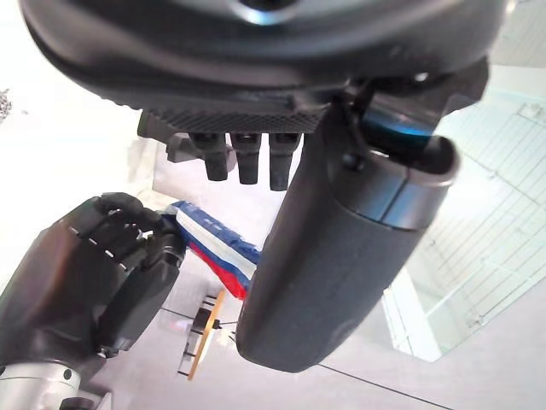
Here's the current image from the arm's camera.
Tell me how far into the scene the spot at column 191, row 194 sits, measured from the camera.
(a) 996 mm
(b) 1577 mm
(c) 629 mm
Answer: c
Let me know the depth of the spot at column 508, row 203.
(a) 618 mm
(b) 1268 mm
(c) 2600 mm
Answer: a
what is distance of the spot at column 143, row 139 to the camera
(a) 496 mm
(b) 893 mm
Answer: a
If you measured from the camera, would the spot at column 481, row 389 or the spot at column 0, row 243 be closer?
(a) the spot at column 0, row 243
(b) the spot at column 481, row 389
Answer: a
